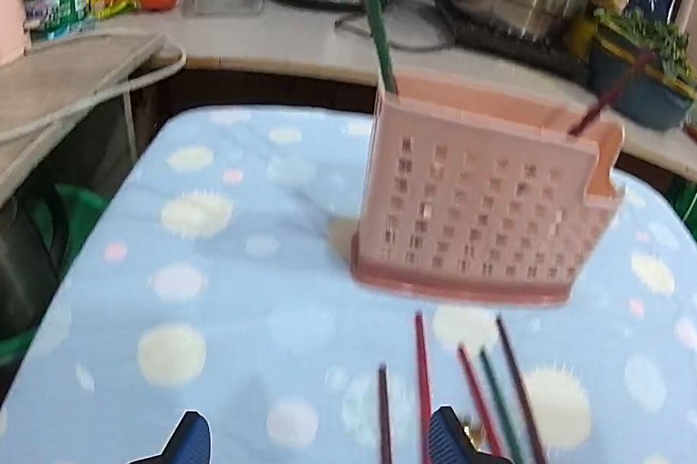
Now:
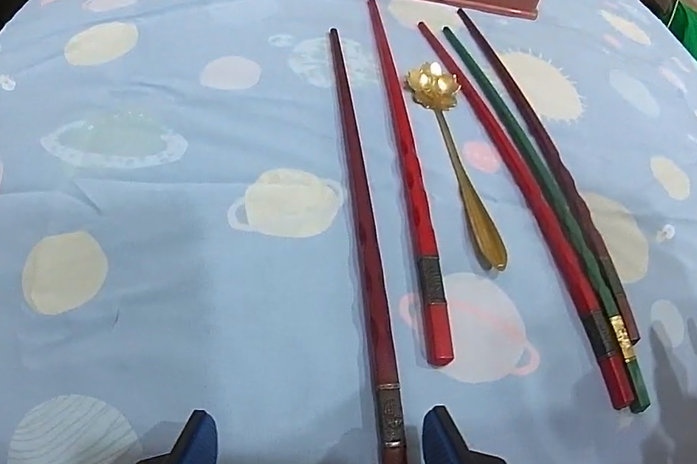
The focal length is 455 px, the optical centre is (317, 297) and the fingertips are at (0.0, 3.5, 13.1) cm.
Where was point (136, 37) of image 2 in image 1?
[205, 355]
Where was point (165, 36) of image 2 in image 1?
[232, 359]
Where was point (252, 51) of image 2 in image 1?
[310, 392]
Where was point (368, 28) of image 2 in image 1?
[413, 358]
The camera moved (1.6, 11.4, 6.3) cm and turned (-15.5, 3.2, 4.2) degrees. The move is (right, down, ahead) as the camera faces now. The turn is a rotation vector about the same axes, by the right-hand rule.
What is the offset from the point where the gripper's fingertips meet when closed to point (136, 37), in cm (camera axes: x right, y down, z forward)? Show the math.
In image 1: (205, 355)
Lens distortion: too large to triangulate
Depth ≈ 21.4 cm
Right of the camera ≈ -10.3 cm
Down from the camera ≈ -14.8 cm
From the fingertips = (right, down, depth) − fingertips = (-10.3, -14.8, 21.4) − (0.0, 3.5, 13.1) = (-10.3, -18.3, 8.3) cm
Would closing now pinch that exact spot? no
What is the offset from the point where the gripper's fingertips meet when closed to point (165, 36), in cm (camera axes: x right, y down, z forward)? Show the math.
In image 1: (232, 359)
Lens distortion: too large to triangulate
Depth ≈ 21.5 cm
Right of the camera ≈ -8.5 cm
Down from the camera ≈ -14.7 cm
From the fingertips = (right, down, depth) − fingertips = (-8.5, -14.7, 21.5) − (0.0, 3.5, 13.1) = (-8.5, -18.2, 8.4) cm
Would closing now pinch that exact spot? no
